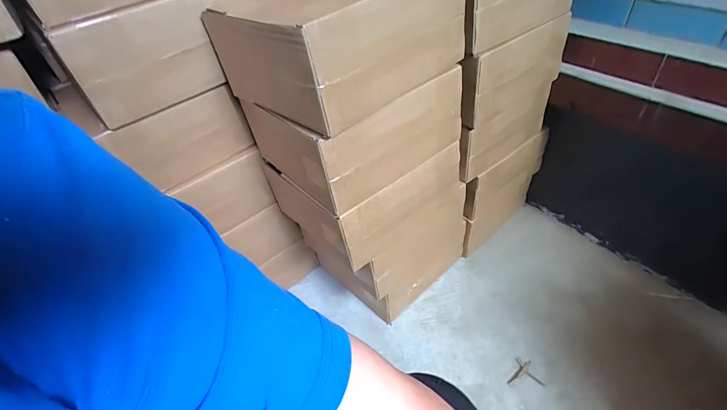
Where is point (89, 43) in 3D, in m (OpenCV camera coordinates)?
(-0.339, -0.199, 0.469)

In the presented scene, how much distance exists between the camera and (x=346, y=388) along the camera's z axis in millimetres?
202

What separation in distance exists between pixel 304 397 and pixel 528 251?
0.831 meters

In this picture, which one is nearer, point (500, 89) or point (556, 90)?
point (500, 89)

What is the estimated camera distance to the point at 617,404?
2.224 ft

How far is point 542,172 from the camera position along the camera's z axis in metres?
0.913

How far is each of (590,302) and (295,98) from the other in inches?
28.96

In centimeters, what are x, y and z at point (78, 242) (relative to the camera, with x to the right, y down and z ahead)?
(-11.7, 1.5, 15.5)

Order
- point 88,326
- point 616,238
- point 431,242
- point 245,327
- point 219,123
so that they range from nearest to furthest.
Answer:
point 88,326 < point 245,327 < point 219,123 < point 431,242 < point 616,238

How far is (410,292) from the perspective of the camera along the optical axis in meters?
0.798

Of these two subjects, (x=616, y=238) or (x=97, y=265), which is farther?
(x=616, y=238)

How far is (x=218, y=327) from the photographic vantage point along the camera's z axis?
7.04 inches

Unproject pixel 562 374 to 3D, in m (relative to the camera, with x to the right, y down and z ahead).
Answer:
(0.373, 0.318, 0.710)

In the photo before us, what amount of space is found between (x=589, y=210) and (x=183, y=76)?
0.860m

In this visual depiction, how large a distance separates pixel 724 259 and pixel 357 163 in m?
0.734

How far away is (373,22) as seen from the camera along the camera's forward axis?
1.259 ft

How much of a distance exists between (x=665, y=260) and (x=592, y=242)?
5.60 inches

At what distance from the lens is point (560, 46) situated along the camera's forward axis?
67.1cm

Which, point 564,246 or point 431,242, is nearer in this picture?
point 431,242

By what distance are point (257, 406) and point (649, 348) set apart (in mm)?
809

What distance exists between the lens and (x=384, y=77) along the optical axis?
1.439 ft

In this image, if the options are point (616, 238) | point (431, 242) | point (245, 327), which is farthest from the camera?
point (616, 238)

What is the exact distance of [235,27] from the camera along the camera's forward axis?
460 millimetres
